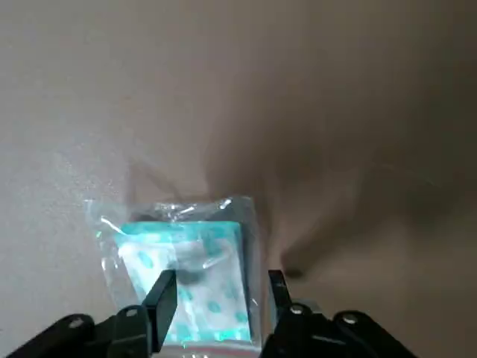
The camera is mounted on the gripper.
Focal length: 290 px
The gap between the jaw tips and the teal-patterned packet at pixel (189, 280) is about 0.019 m.
